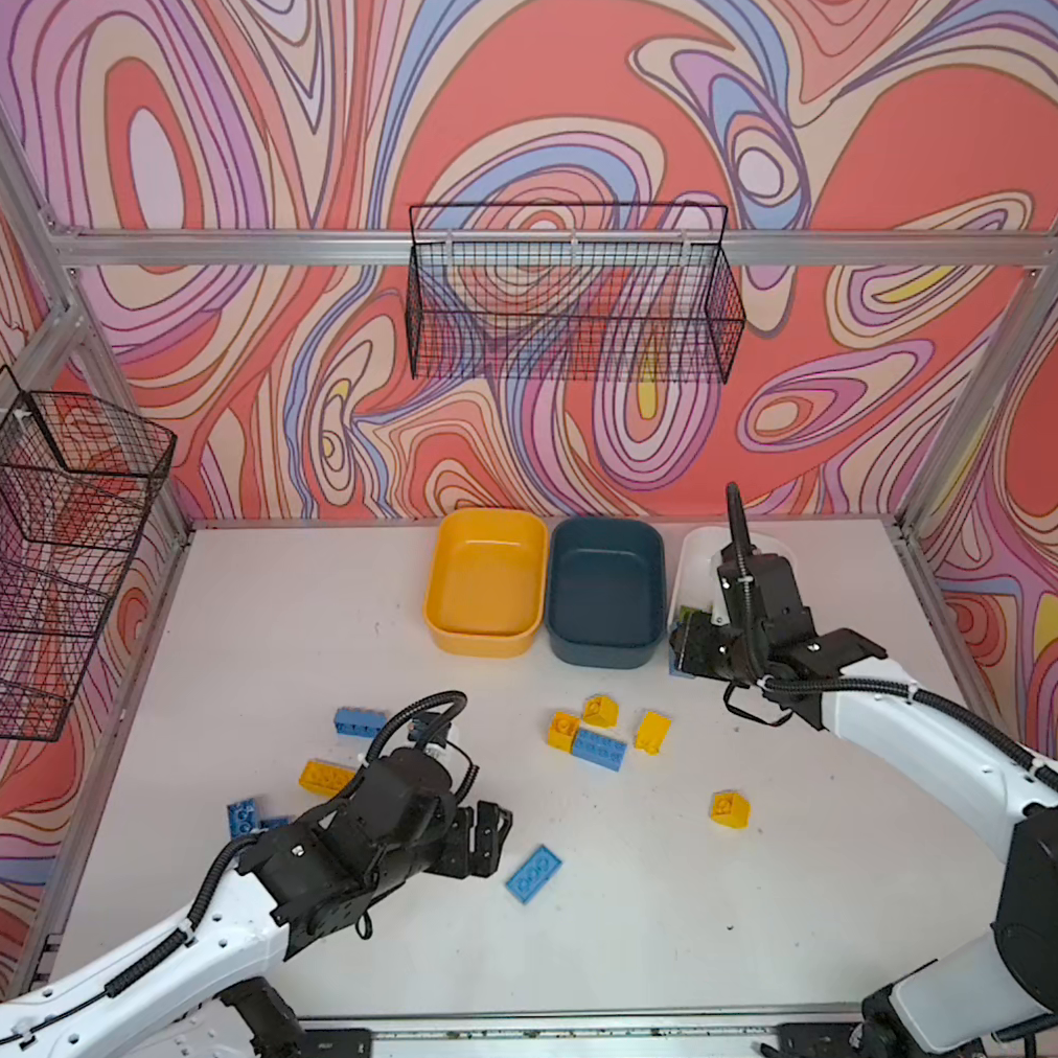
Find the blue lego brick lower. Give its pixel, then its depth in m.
(542, 867), 0.878 m
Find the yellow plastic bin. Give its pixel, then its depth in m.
(488, 571), 1.162 m
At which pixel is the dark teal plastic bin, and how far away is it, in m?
(607, 578), 1.149 m
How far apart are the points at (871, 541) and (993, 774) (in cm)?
81.4
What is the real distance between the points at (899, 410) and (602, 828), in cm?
76.3
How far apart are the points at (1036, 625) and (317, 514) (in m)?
1.058
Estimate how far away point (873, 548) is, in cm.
124.9
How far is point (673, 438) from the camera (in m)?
1.179
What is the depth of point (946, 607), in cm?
120.3
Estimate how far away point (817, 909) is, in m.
0.862
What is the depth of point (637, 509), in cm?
128.2
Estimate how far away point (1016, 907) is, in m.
0.469
